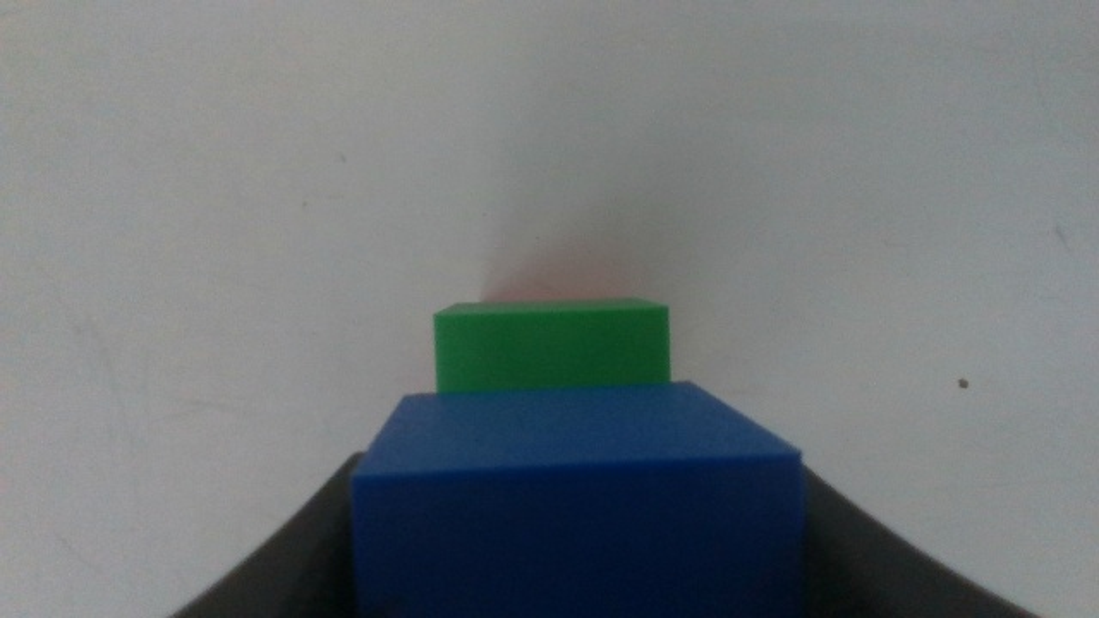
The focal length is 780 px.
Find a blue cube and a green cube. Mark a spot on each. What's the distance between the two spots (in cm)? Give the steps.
Blue cube: at (601, 503), depth ≈ 10.3 cm
Green cube: at (567, 342), depth ≈ 20.8 cm
Gap in the image plane ≈ 1.8 cm
Depth gap = 20.8 − 10.3 = 10.5 cm
Distance = √(gap in the image plane² + depth gap²) = √(1.8² + 10.5²) = 10.7 cm
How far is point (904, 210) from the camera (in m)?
0.262
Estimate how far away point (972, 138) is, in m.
0.262
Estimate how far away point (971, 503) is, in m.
0.265
